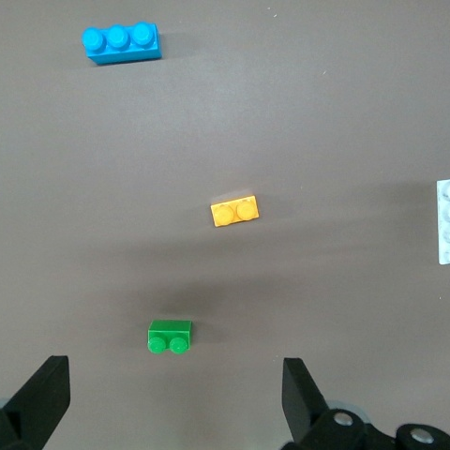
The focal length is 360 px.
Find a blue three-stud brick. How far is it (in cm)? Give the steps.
Location: (115, 44)
Edge pixels: (84, 47), (159, 39)
Size in the image = sqrt((159 - 84)^2 + (47 - 39)^2) = 75 px
True size: about 9.4 cm
Distance = focal length * true size / size in the image = 360 * 9.4 / 75 = 45.1 cm
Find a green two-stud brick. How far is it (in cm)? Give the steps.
Location: (172, 335)
Edge pixels: (148, 336), (191, 337)
Size in the image = sqrt((191 - 148)^2 + (337 - 336)^2) = 43 px
True size: about 6.2 cm
Distance = focal length * true size / size in the image = 360 * 6.2 / 43 = 51.9 cm
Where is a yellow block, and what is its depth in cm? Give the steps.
Location: (240, 210)
Edge pixels: (213, 216), (257, 206)
Size in the image = sqrt((257 - 213)^2 + (216 - 206)^2) = 45 px
True size: about 6.1 cm
Distance = focal length * true size / size in the image = 360 * 6.1 / 45 = 48.8 cm
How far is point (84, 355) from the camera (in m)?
0.59
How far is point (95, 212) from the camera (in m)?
0.54
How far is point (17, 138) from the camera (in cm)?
52.5
